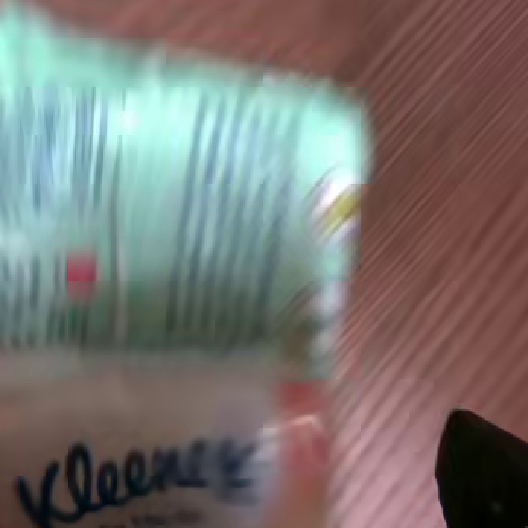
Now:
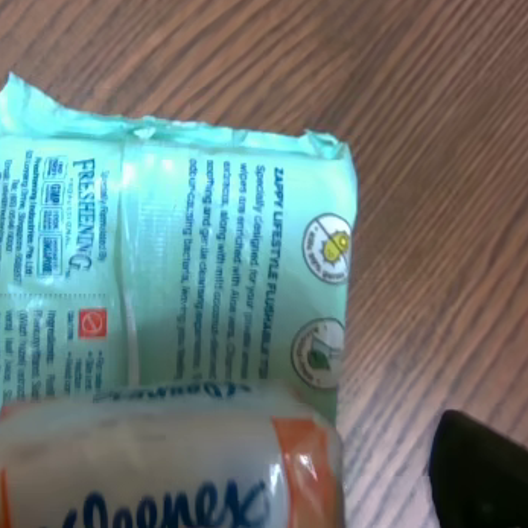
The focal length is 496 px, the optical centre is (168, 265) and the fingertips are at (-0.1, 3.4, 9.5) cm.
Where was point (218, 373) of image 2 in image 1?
[210, 330]
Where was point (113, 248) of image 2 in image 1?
[108, 195]
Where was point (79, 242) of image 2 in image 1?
[74, 187]
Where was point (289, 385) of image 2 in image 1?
[283, 350]
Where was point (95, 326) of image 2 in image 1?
[83, 276]
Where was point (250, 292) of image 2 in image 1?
[249, 250]
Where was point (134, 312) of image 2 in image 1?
[126, 264]
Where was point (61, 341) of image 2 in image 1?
[47, 290]
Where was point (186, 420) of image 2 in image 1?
[182, 373]
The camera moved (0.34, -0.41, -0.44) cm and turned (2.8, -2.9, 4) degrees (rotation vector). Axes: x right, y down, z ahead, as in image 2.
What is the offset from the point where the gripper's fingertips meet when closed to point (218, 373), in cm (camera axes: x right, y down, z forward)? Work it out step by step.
Same point in image 1: (210, 330)
Lens distortion: small
With the camera's turn undone = (210, 330) rotated by (-2.8, 2.9, -4) degrees = (241, 351)
Parallax in x = 241 − 218 = 23 px
Pixels from centre = 241 − 168 = 73 px
Depth = (focal length × move right − pixels from centre × move ahead) ÷ parallax = (496 × 0.34 − 73 × (-0.44)) ÷ 23 = (168.64 − (-32.12)) ÷ 23 = 200.76 ÷ 23 = 8.7 cm
Right of the camera = (x − centre x) × depth ÷ focal length = (218 − 168) × 8.7 ÷ 496 = 0.9 cm
Down from the camera = (y − centre y) × depth ÷ focal length = (373 − 265) × 8.7 ÷ 496 = 1.9 cm
Offset = (right, down, depth) − fingertips = (0.9, 1.9, 8.7) − (-0.1, 3.4, 9.5) = (1.0, -1.5, -0.8) cm
Is that point where the fingertips would close? maybe
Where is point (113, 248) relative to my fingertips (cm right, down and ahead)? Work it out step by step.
Same point in image 1: (108, 195)
Lens distortion: small
With the camera's turn undone = (108, 195) rotated by (-2.8, 2.9, -4) degrees = (130, 223)
Parallax in y = 223 − 248 = -25 px
Pixels from centre = 223 − 265 = -42 px
Depth = (focal length × move down − pixels from centre × move ahead) ÷ parallax = (496 × (-0.41) − (-42) × (-0.44)) ÷ (-25) = (-203.36 − 18.48) ÷ (-25) = -221.84 ÷ (-25) = 8.9 cm
Right of the camera = (x − centre x) × depth ÷ focal length = (113 − 168) × 8.9 ÷ 496 = -1.0 cm
Down from the camera = (y − centre y) × depth ÷ focal length = (248 − 265) × 8.9 ÷ 496 = -0.3 cm
Offset = (right, down, depth) − fingertips = (-1.0, -0.3, 8.9) − (-0.1, 3.4, 9.5) = (-0.9, -3.7, -0.6) cm
Is that point where the fingertips would close? no
